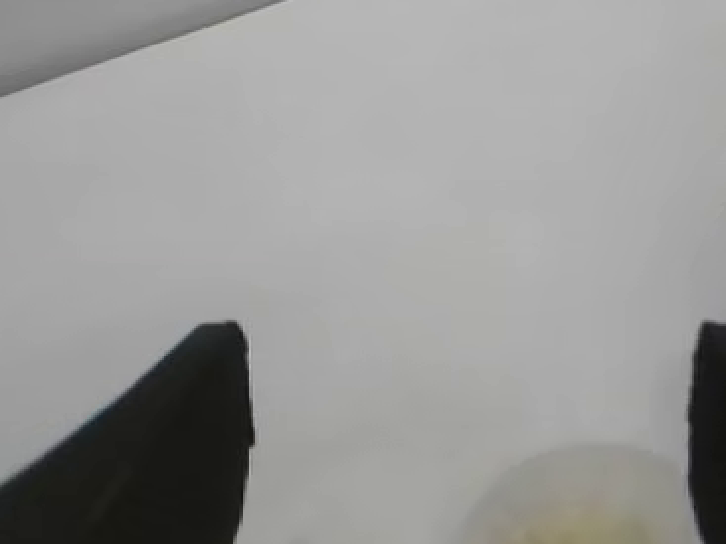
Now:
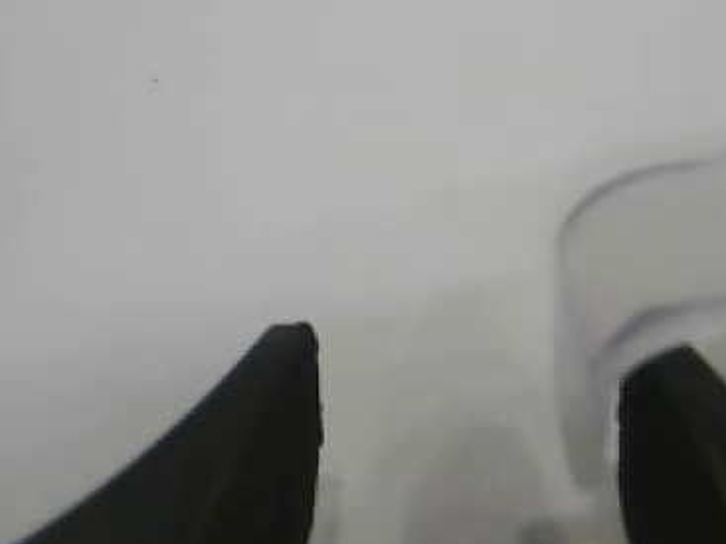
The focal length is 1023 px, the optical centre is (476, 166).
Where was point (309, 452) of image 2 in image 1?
on the gripper
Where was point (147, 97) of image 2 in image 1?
[53, 384]
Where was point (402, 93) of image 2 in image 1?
hidden
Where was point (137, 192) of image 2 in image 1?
hidden
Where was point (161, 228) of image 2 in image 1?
hidden
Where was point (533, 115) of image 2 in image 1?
[334, 380]
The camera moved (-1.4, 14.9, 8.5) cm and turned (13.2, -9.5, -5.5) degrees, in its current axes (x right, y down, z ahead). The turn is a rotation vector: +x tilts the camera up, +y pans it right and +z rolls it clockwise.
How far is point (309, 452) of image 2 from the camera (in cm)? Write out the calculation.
Match in image 1: it moves with the camera, so can't triangulate
Depth by eye ≈ 11.5 cm
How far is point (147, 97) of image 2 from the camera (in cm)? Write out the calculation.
Match in image 1: (53, 384)
Lens distortion: small
Corrected for the turn = (53, 384) rotated by (-13.2, 9.5, 5.5) degrees = (188, 592)
Shift in y = 592 - 97 = 495 px
Pixels from centre = 592 - 166 = 426 px
Depth = (focal length * move down - pixels from centre * move ahead) / shift = (1023 * 14.9 - 426 * 8.5) / 495 = (15242.7 - 3621) / 495 = 11621.7 / 495 = 23.5 cm
